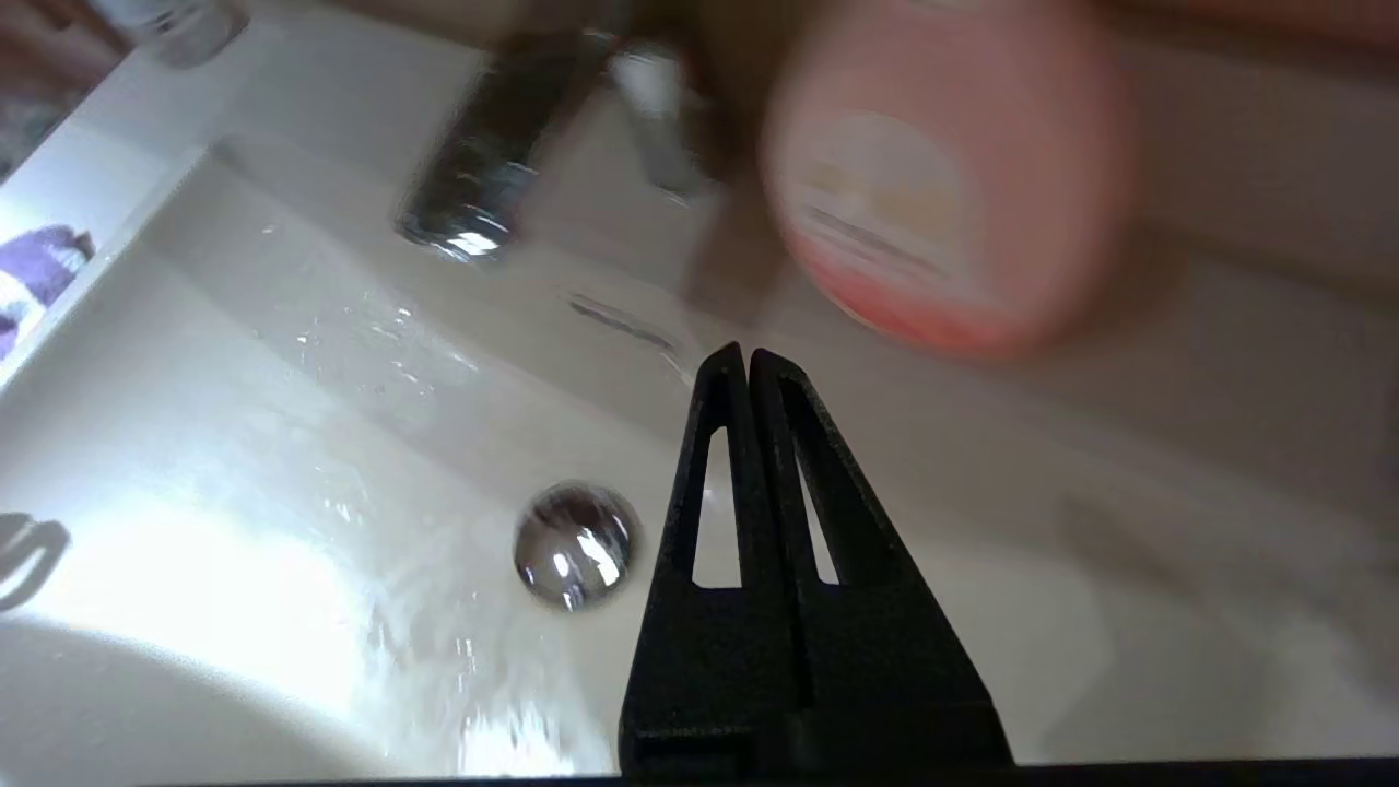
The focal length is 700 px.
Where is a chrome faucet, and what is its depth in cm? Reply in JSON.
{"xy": [459, 216], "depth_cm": 21.0}
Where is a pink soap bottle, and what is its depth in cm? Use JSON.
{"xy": [944, 151], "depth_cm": 19.0}
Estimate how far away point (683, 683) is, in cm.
7.2
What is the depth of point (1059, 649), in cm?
28.2
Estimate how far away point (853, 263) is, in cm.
25.6
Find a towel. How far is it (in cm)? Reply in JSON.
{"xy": [46, 255], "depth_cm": 48.7}
